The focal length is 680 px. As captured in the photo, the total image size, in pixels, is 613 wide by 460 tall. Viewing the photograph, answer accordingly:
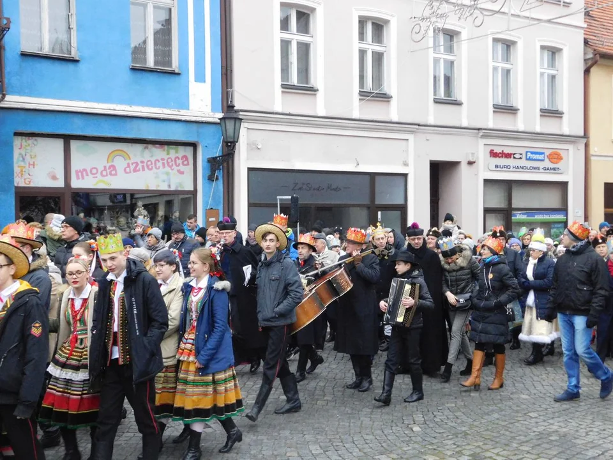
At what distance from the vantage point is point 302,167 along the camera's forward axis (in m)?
15.5

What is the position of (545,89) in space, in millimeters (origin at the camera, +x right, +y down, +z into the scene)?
(7173, -4223, 20281)

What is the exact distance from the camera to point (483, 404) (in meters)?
7.46

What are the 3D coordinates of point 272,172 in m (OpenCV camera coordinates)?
(-0.75, -1.30, 15.20)

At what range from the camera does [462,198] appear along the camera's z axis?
1838 centimetres

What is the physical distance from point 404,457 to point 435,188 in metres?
14.1

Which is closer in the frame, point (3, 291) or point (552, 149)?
point (3, 291)

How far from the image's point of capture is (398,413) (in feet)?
23.4

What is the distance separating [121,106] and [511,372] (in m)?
8.78

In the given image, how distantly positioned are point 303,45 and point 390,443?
1156 centimetres

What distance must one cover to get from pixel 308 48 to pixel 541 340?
9303 mm

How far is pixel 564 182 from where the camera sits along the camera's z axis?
20.4m

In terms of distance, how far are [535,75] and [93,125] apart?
42.6 ft

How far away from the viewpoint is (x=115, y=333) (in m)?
5.08

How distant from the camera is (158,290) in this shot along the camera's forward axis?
5133 mm

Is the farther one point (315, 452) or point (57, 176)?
point (57, 176)

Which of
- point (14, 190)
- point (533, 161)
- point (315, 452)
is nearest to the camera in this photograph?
point (315, 452)

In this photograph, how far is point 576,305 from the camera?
739 centimetres

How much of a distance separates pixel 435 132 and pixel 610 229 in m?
6.17

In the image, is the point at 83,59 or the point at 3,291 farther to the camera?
the point at 83,59

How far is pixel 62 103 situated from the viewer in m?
12.6

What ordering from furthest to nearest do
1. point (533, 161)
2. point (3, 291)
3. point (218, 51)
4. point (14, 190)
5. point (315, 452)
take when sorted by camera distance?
1. point (533, 161)
2. point (218, 51)
3. point (14, 190)
4. point (315, 452)
5. point (3, 291)

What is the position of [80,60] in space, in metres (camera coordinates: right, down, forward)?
(-4.29, -3.21, 12.80)
